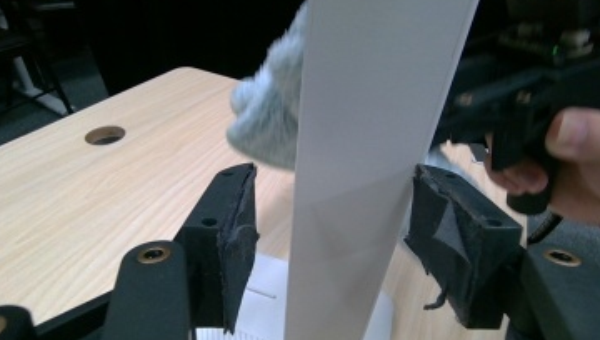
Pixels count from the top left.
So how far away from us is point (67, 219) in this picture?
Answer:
roughly 35.7 centimetres
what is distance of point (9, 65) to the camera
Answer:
roughly 164.9 centimetres
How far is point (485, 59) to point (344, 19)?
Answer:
roughly 14.5 centimetres
